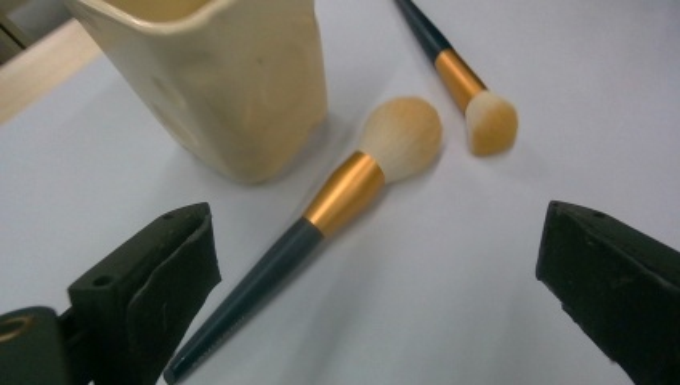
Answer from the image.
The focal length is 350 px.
### What's the camera depth reading for the fluffy brush seen at (x=337, y=204) (centimetres)? Leave out the unit.
17.8

### Is the point at (x=385, y=64) more in the foreground than the point at (x=220, y=316)? Reply YES or NO.
NO

### How far is the fluffy brush seen at (x=337, y=204) to the point at (x=233, y=340) (centimetres)? Leave out the unit.
8.3

### Order the point at (x=146, y=281) and the point at (x=356, y=72) by distance to the camera: which is closest?
point at (x=146, y=281)

### How much distance lies between the point at (x=220, y=316) and the point at (x=477, y=145), point to point (centimetres)? Leave out the unit.
16.7

### Range to the point at (x=233, y=340) (centimetres)? Leave out the unit.
16.8

